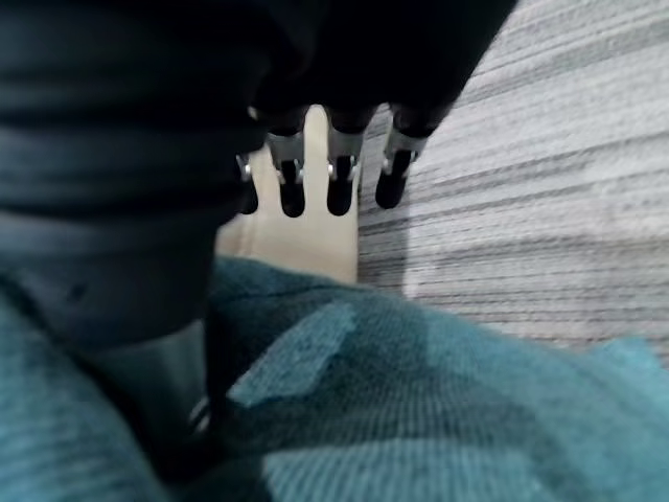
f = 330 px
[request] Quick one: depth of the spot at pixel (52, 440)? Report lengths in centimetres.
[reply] 4.5 centimeters.
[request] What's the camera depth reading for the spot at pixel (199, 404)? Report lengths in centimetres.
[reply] 7.3 centimeters.
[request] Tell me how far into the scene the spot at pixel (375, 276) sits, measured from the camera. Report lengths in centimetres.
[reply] 47.7 centimeters.
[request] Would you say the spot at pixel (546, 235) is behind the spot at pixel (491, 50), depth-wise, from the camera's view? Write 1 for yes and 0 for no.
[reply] 0
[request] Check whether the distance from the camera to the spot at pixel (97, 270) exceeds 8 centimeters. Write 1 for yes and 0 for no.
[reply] 0
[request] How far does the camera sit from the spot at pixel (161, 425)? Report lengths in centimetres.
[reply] 6.7 centimeters.
